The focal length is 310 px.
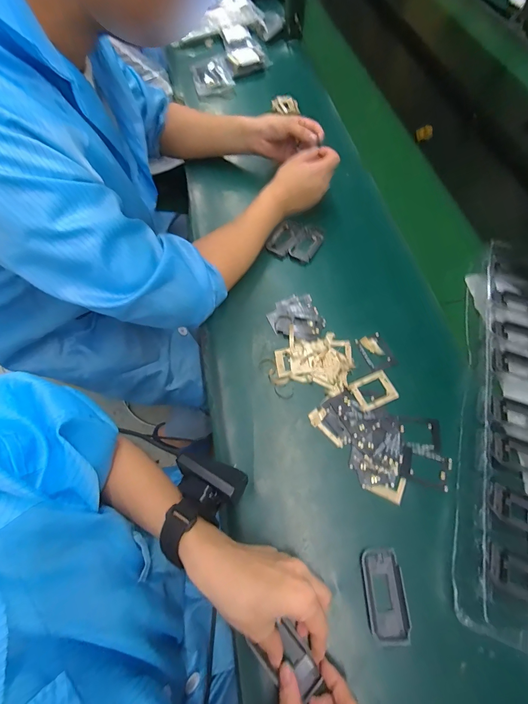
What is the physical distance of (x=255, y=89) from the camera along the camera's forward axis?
80.9 cm

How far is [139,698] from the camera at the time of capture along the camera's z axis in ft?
0.70

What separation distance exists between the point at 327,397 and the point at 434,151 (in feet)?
3.75

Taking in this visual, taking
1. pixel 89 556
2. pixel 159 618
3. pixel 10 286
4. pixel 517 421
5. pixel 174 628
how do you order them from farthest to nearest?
pixel 10 286 > pixel 517 421 > pixel 174 628 > pixel 159 618 > pixel 89 556

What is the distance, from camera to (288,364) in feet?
1.42

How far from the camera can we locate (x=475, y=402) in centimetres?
40.1

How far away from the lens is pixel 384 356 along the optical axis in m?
0.43

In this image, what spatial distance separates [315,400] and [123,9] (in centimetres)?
47.5

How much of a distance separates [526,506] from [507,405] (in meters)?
0.11

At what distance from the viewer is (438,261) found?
0.54 meters

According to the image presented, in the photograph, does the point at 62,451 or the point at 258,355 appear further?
the point at 258,355

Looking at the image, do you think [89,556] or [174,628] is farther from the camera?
[174,628]

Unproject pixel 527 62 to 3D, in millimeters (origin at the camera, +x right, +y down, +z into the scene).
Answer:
(771, -848, 921)

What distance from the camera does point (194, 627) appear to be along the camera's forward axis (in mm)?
385

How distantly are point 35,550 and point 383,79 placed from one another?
159.0 cm

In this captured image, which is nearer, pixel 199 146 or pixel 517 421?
pixel 517 421

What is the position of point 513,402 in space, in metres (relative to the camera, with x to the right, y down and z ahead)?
(0.314, 0.063, 0.396)

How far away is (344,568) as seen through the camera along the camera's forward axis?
32.7 centimetres

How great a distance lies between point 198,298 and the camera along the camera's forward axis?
0.42 m

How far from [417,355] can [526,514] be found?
220 millimetres

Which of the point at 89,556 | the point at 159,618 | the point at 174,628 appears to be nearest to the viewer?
the point at 89,556

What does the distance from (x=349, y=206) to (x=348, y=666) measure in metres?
0.63

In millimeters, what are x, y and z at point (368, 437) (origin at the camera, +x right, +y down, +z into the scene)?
(129, 104, 386)
